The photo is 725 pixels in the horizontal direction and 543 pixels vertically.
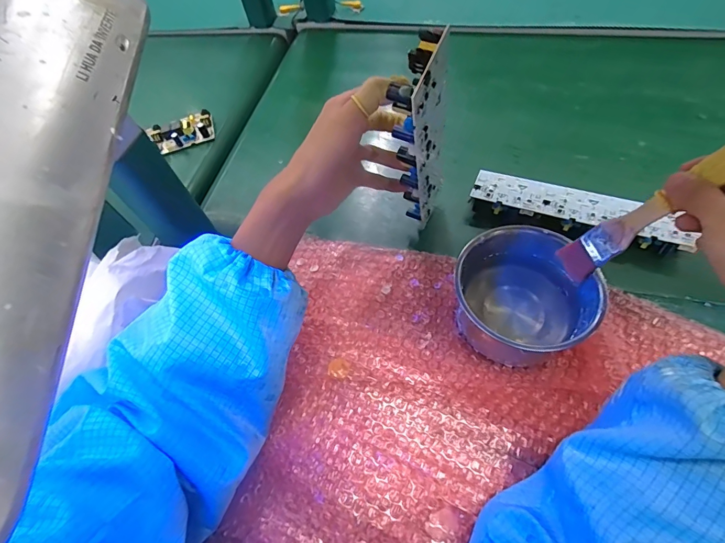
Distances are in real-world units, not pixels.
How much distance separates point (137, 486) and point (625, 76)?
2.568 ft

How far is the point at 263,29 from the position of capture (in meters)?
0.772

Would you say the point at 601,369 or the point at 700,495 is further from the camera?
the point at 601,369

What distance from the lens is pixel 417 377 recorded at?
362 millimetres

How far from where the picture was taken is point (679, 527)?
0.642 ft

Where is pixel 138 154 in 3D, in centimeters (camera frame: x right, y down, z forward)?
(-21.5, -11.2, 37.2)

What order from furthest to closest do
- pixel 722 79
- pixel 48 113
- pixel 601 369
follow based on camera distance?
pixel 722 79
pixel 601 369
pixel 48 113

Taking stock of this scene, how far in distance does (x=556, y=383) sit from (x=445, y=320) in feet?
0.374

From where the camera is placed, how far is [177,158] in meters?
0.609

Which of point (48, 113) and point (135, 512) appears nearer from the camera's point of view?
point (48, 113)

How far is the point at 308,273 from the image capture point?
0.427 m

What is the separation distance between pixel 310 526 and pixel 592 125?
0.594 m

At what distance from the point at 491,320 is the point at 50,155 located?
0.349m

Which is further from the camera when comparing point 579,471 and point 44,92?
point 579,471

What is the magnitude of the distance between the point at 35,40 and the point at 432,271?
348 mm

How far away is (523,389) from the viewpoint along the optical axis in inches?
13.84

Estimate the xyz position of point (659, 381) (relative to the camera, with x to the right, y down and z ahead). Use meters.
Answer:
(0.166, 0.062, 0.218)

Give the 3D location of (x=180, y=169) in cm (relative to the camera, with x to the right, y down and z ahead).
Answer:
(-28.2, -15.8, 60.5)

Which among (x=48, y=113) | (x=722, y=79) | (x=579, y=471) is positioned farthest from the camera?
(x=722, y=79)

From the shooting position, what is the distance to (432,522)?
30.8 centimetres

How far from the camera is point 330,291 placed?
1.360 feet

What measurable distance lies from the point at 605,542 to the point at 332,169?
0.287 metres

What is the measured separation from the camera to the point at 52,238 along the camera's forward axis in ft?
0.487
